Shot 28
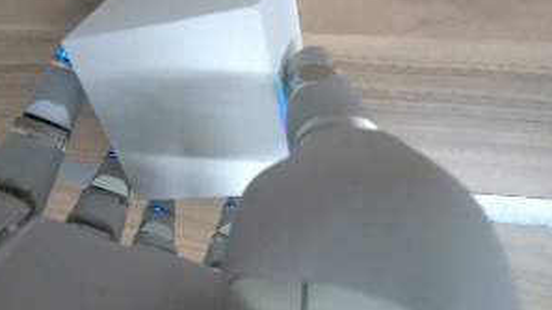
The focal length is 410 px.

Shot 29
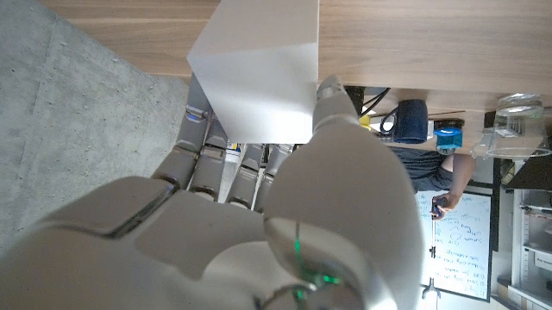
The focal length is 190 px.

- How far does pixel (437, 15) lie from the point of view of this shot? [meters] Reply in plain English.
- The camera is 0.224 m from pixel (437, 15).
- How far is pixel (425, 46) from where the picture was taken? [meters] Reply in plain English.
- 0.273 m, roughly.
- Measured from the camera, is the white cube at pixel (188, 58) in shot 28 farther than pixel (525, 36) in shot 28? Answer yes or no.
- no
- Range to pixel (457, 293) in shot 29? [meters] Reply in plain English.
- Around 1.581 m.
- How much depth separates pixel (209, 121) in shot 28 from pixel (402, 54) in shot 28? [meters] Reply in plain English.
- Just about 0.048 m.
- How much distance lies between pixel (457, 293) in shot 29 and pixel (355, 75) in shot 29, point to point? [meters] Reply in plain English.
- ~2.172 m
